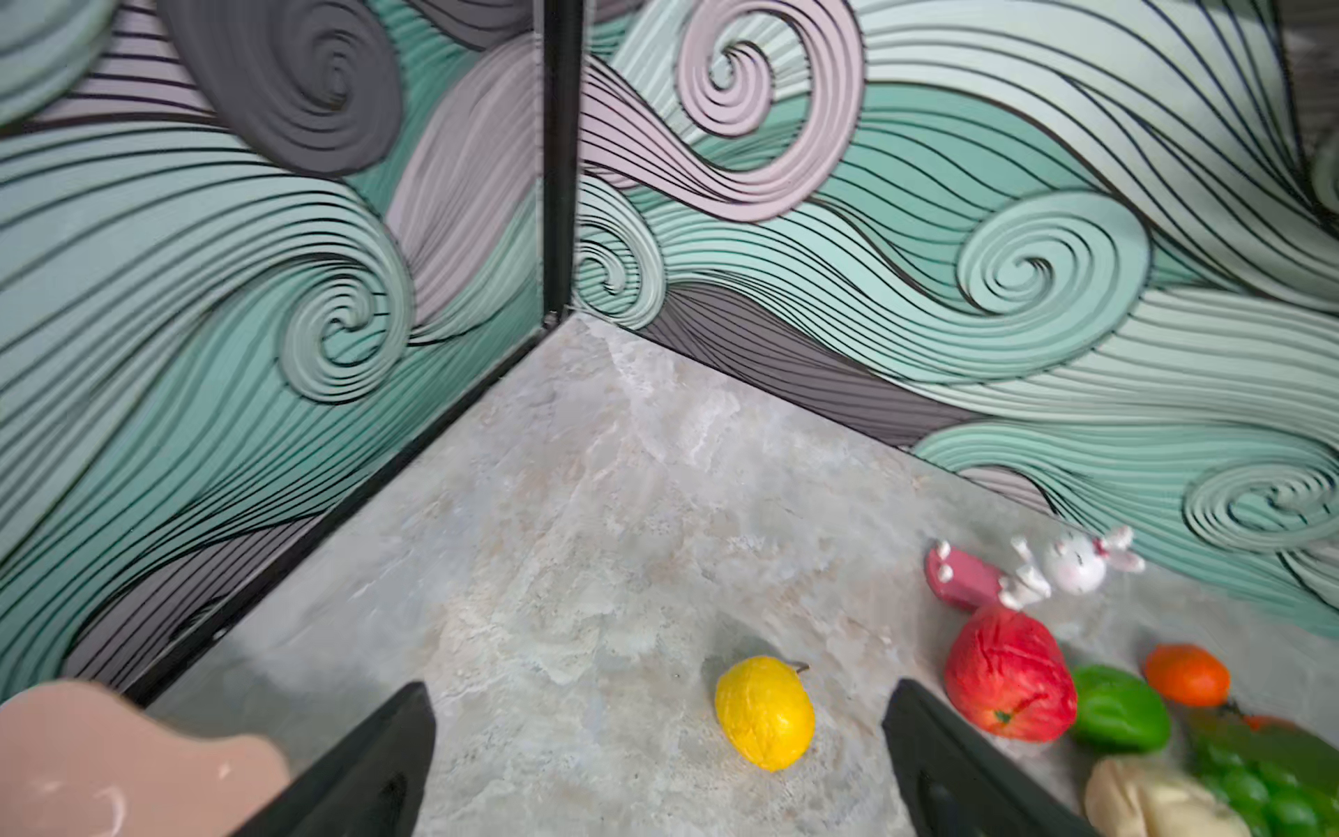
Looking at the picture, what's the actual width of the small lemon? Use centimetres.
5.5 centimetres
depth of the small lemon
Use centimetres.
26.0 centimetres
